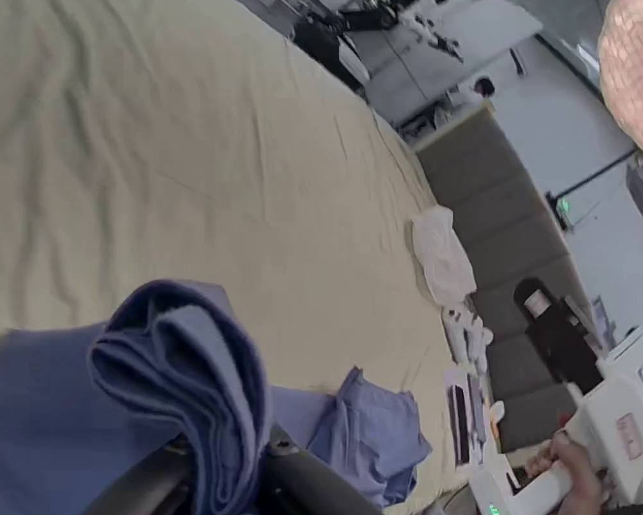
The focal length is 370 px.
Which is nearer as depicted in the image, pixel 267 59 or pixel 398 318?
pixel 398 318

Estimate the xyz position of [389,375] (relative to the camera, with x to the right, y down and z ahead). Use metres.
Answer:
(0.104, 0.169, 0.516)

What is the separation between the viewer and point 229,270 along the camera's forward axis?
350mm

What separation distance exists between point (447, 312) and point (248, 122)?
60.7 centimetres

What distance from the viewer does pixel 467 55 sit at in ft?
8.800

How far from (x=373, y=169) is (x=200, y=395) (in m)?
0.861

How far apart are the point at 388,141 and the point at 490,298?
0.590m

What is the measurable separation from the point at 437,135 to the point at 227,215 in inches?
48.43

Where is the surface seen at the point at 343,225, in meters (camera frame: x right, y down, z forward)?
(0.037, -0.052, 0.604)

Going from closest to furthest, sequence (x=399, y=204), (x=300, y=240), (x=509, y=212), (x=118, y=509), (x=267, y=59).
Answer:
(x=118, y=509), (x=300, y=240), (x=267, y=59), (x=399, y=204), (x=509, y=212)

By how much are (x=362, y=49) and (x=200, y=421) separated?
177.09 inches

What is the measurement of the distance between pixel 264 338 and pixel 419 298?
0.476 metres

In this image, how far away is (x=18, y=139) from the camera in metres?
0.214

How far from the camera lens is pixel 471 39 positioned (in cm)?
271.7

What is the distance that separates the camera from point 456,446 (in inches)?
24.47

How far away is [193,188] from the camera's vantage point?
0.359 metres

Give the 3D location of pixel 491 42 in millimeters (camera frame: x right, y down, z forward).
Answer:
(1493, -1724, 2525)

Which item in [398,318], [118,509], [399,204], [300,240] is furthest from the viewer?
[399,204]

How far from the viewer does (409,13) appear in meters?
2.272

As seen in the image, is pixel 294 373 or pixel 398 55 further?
pixel 398 55

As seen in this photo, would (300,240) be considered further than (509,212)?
No

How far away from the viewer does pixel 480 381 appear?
0.893 meters

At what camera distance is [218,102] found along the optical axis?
0.477 meters
